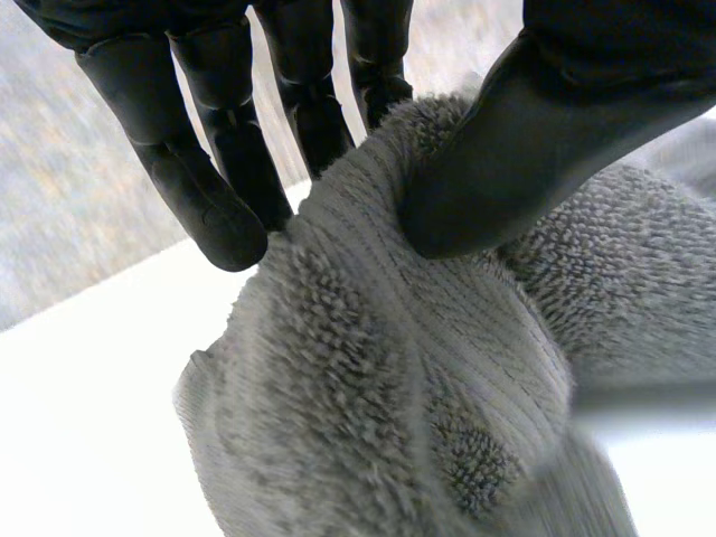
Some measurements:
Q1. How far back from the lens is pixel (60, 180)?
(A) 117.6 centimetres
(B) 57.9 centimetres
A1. (B)

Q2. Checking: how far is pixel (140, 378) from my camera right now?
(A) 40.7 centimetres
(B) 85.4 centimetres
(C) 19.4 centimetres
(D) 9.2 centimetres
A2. (A)

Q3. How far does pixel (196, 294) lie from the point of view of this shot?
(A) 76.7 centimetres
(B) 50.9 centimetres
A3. (B)

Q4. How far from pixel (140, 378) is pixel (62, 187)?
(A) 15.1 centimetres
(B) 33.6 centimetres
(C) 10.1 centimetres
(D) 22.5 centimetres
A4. (B)

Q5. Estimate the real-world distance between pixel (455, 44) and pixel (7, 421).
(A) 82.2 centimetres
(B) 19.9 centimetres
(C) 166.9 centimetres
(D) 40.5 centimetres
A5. (A)

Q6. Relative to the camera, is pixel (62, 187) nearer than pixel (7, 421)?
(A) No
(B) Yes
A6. (A)

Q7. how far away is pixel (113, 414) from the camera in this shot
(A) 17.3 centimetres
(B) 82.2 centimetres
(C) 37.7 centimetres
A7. (C)

